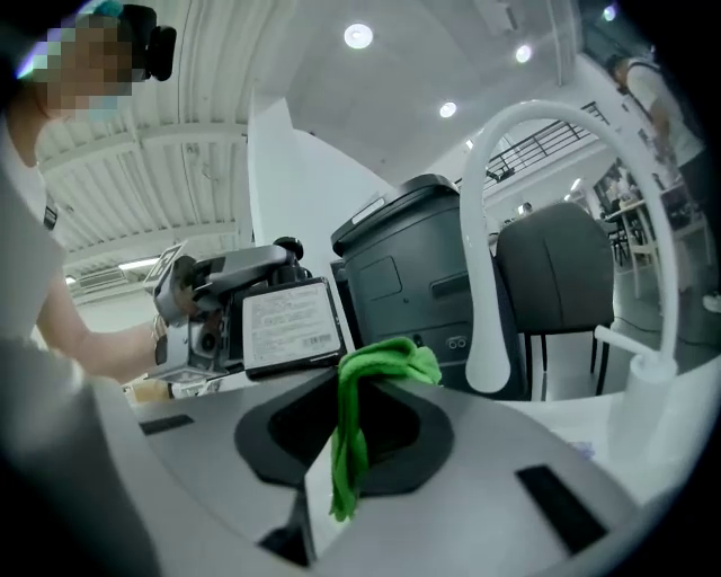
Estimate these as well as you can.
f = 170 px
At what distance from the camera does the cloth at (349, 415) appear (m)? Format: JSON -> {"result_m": 0.09}
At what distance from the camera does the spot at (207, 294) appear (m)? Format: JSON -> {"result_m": 0.14}
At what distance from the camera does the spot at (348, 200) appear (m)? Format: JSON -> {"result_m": 2.11}
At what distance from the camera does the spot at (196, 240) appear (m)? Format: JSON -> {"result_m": 2.33}
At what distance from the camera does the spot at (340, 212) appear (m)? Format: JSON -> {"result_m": 1.98}
